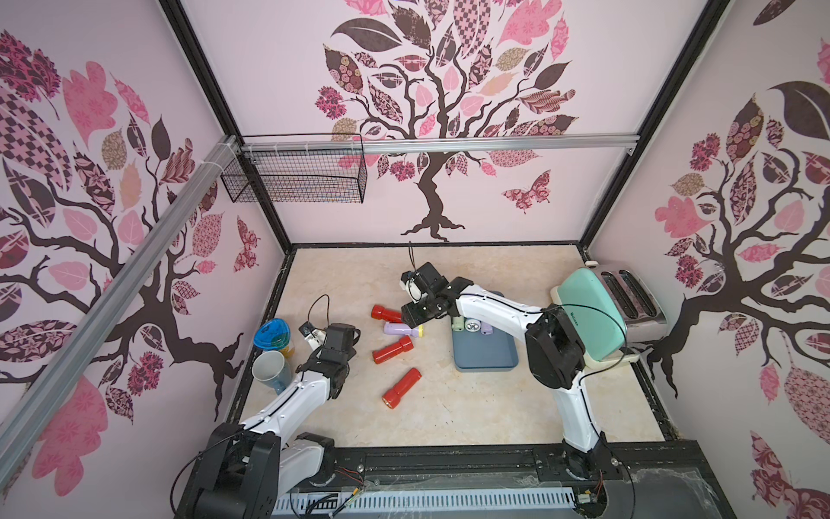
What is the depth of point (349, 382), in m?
0.898
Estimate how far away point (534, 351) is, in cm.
53.7
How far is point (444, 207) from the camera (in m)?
1.172
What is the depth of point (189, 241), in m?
0.763
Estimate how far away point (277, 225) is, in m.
1.155
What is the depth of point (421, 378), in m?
0.893
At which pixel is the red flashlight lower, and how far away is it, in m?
(391, 400), 0.822 m
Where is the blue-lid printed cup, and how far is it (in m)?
(273, 334), 0.879 m
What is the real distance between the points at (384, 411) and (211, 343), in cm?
50.0
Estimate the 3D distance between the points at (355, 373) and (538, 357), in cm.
56.3
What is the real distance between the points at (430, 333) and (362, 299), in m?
0.272
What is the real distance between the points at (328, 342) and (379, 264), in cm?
51.8
